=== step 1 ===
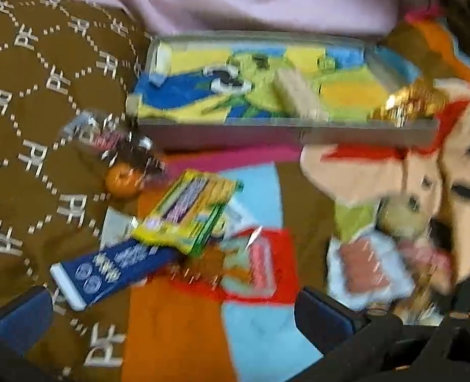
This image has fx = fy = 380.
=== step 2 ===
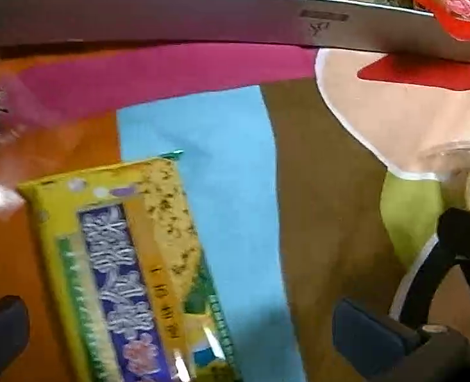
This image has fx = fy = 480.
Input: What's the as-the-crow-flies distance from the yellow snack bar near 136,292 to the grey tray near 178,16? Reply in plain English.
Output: Roughly 11.5 centimetres in a straight line.
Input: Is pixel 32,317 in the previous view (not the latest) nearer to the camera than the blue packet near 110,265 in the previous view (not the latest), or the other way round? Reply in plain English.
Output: Closer: pixel 32,317 in the previous view (not the latest)
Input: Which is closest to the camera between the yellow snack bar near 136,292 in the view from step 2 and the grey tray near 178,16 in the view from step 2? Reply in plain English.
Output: The yellow snack bar is nearer.
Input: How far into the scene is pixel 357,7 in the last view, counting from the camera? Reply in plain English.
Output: It's roughly 19.8 centimetres from the lens.
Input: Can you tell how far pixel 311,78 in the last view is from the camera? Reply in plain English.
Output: 21.4 centimetres.
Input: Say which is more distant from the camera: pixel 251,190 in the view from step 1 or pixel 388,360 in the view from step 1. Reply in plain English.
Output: That's pixel 251,190 in the view from step 1.
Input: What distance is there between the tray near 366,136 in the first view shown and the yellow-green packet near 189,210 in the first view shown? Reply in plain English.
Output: Estimated: 22.1 centimetres.
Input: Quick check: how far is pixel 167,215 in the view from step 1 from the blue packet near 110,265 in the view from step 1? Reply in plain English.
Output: I get 6.1 centimetres.
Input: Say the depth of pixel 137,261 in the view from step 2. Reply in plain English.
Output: Approximately 14.8 centimetres.
